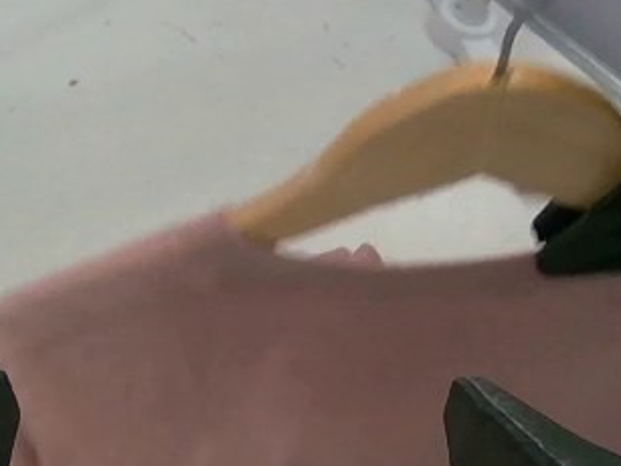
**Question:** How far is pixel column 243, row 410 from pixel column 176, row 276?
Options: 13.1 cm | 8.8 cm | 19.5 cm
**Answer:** 8.8 cm

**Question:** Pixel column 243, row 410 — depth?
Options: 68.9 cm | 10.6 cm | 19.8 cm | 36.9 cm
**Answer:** 36.9 cm

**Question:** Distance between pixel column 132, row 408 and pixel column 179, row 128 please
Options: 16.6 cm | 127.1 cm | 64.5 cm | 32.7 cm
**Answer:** 32.7 cm

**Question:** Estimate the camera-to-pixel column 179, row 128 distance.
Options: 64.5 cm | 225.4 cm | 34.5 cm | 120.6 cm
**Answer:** 64.5 cm

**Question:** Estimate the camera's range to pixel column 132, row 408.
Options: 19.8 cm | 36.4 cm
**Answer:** 36.4 cm

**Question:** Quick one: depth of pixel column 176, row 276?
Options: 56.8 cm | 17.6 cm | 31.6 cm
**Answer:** 31.6 cm

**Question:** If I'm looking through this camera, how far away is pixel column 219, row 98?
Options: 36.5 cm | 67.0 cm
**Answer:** 67.0 cm

